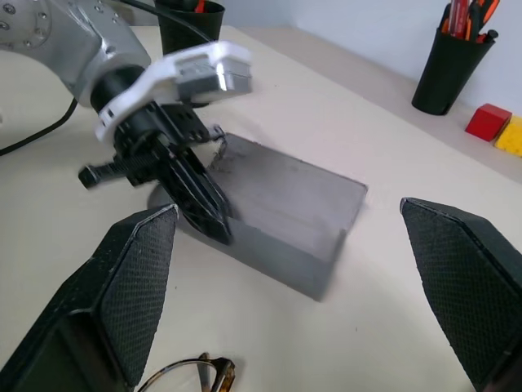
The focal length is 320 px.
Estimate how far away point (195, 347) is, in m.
0.20
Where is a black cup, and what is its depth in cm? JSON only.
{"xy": [437, 94], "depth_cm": 51.2}
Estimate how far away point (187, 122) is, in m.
0.23
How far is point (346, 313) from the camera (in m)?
0.23
